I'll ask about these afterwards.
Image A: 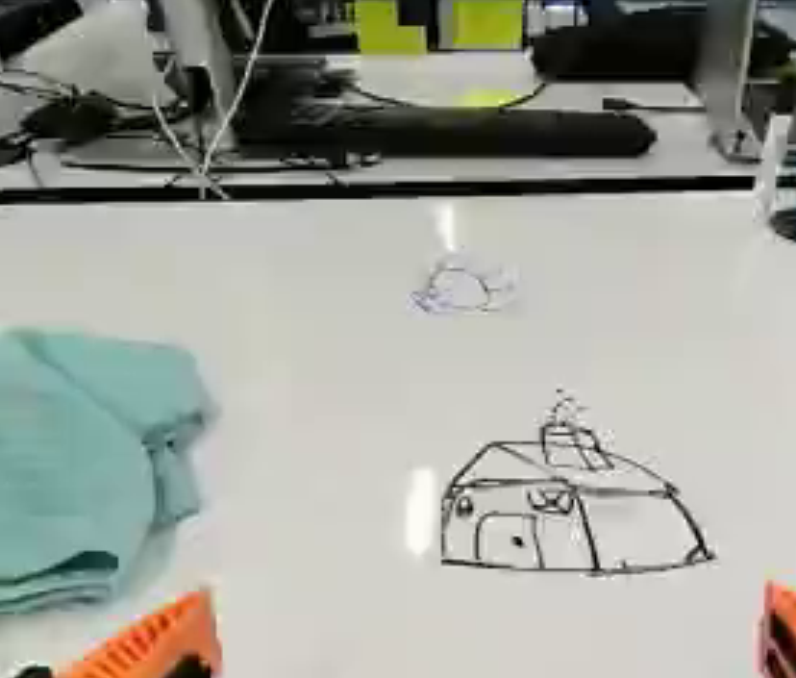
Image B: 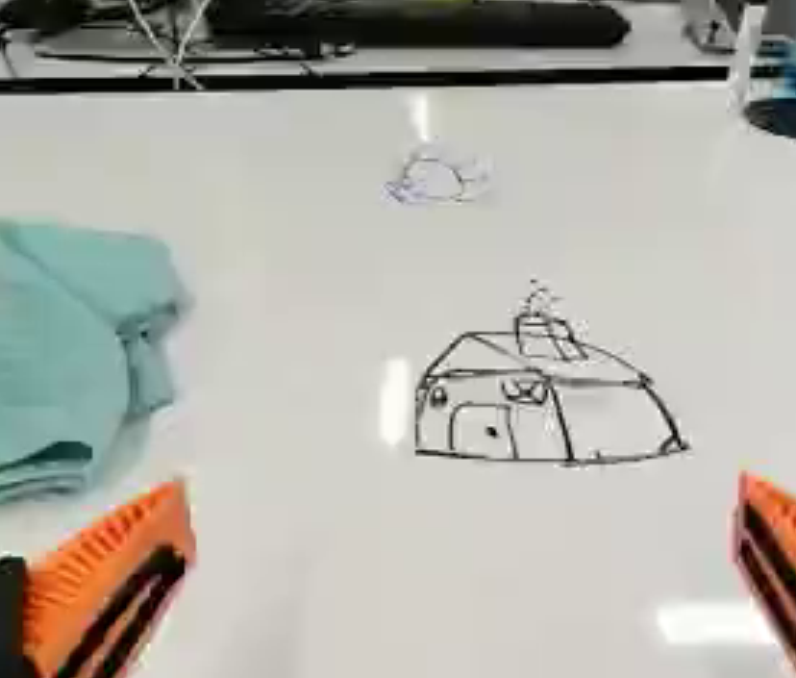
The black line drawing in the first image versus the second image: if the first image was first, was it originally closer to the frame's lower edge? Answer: yes
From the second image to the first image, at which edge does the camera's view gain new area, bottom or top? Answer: top
